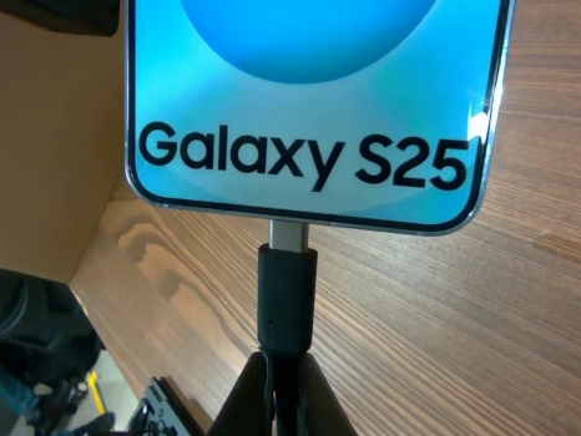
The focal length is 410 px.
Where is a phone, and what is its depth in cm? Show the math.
Location: (314, 104)
Endpoints: (126, 117), (496, 117)
Apparent span = 496 - 126 = 370 px
Real span ≈ 6.5 cm
Depth = focal length * real span / apparent span = 410 * 6.5 / 370 = 7.2 cm
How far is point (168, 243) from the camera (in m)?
0.657
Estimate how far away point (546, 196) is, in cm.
33.1
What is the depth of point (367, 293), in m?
0.406
